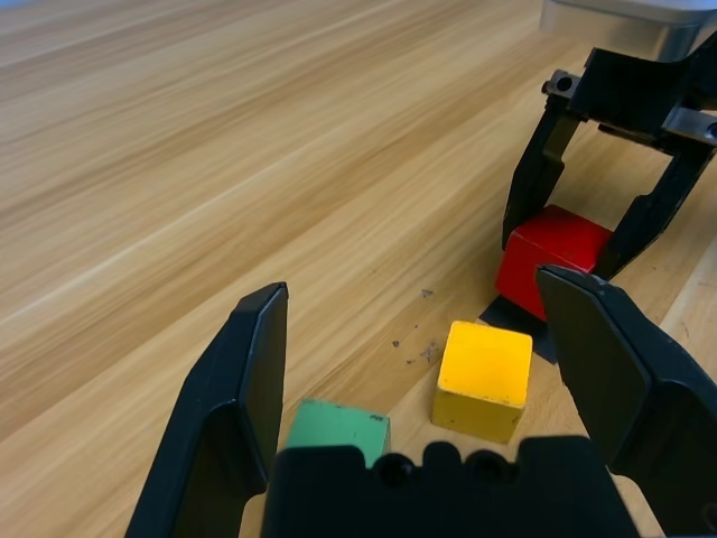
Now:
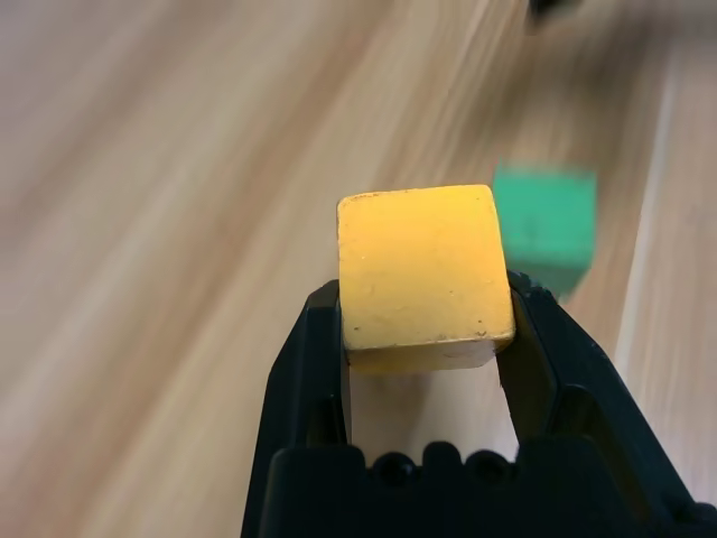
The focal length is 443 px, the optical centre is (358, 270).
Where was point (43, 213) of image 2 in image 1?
[187, 151]
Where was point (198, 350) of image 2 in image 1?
[263, 275]
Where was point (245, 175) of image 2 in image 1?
[352, 167]
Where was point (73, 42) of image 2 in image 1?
[259, 54]
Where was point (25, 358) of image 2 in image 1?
[128, 241]
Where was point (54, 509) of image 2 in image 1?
[100, 350]
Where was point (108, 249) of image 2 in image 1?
[223, 187]
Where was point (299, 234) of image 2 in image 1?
[379, 218]
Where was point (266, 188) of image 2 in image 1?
[364, 180]
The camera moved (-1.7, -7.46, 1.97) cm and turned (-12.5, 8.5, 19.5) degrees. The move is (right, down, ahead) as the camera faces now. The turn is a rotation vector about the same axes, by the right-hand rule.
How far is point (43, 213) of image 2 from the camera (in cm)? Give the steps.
Match in image 1: (187, 151)
Lens distortion: small
Without the rotation = (187, 151) rotated by (12.5, -8.5, -19.5) degrees = (37, 116)
Disparity in y = 116 - 213 = -97 px
Pixels from centre = 116 - 270 = -154 px
Depth = (focal length * move down - pixels from centre * move ahead) / disparity = (443 * (-7.46) - (-154) * 1.97) / (-97) = (-3304.78 - (-303.38)) / (-97) = -3001.4 / (-97) = 30.9 cm
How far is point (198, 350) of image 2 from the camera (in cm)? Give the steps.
Match in image 1: (263, 275)
Lens distortion: small
Without the rotation = (263, 275) rotated by (12.5, -8.5, -19.5) degrees = (181, 222)
Disparity in y = 222 - 350 = -128 px
Pixels from centre = 222 - 270 = -48 px
Depth = (focal length * move down - pixels from centre * move ahead) / disparity = (443 * (-7.46) - (-48) * 1.97) / (-128) = (-3304.78 - (-94.56)) / (-128) = -3210.22 / (-128) = 25.1 cm
